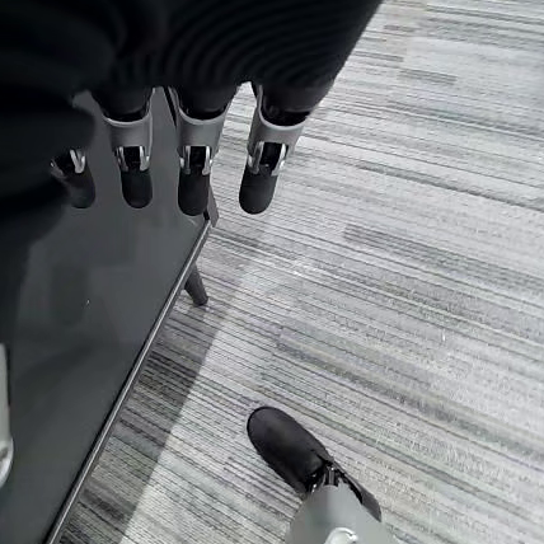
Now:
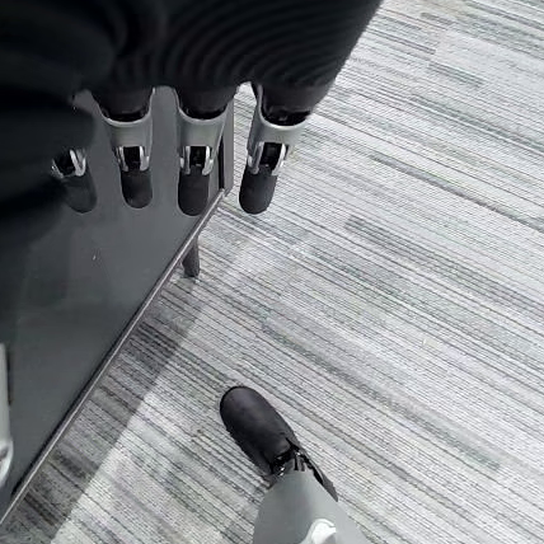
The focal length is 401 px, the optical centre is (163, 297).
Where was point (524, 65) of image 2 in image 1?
[494, 56]
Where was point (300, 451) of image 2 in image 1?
[333, 466]
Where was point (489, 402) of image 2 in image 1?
[522, 390]
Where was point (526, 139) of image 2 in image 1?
[509, 125]
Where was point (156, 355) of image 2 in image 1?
[177, 386]
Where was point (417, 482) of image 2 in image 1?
[462, 484]
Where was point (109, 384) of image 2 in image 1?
[136, 421]
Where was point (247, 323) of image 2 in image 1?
[261, 343]
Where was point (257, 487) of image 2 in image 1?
[296, 509]
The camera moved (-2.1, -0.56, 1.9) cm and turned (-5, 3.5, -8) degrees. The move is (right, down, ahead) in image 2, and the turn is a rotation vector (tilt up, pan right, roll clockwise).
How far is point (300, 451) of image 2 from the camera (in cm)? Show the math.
Match in image 1: (333, 466)
Lens distortion: small
With the camera's turn undone = (333, 466) rotated by (5, -3.5, 8) degrees = (279, 442)
Parallax in x = 279 − 300 = -21 px
Pixels from centre = 279 − 163 = 116 px
Depth = (focal length × move right − pixels from centre × move ahead) / parallax = (401 × (-2.1) − 116 × 1.9) / (-21) = (-842.1 − 220.4) / (-21) = -1062.5 / (-21) = 50.6 cm
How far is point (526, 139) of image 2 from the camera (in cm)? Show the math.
Match in image 1: (509, 125)
Lens distortion: small
With the camera's turn undone = (509, 125) rotated by (5, -3.5, 8) degrees = (502, 141)
Parallax in x = 502 − 526 = -24 px
Pixels from centre = 502 − 163 = 339 px
Depth = (focal length × move right − pixels from centre × move ahead) / parallax = (401 × (-2.1) − 339 × 1.9) / (-24) = (-842.1 − 644.1) / (-24) = -1486.2 / (-24) = 61.9 cm
